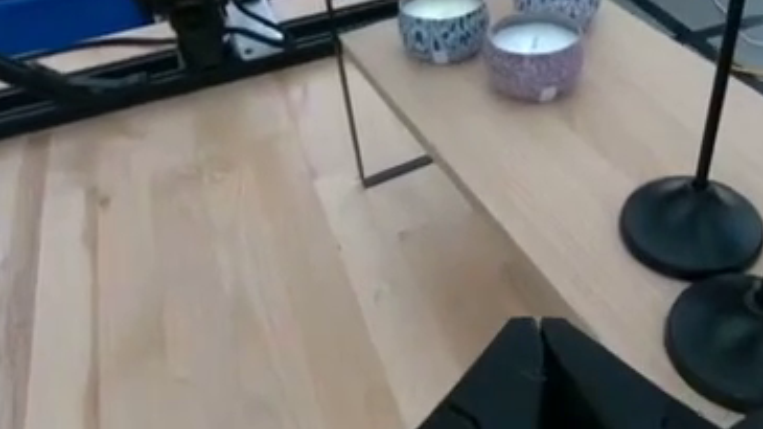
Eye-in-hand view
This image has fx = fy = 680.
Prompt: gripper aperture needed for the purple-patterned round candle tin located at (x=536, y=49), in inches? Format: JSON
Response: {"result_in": 2.3}

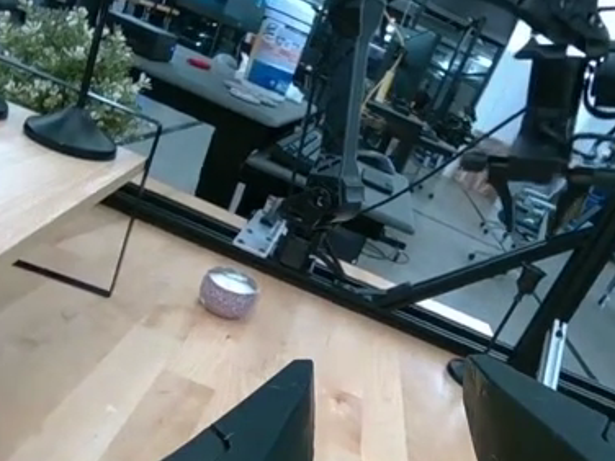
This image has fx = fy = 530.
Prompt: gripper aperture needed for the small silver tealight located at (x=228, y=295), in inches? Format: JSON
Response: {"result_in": 2.3}

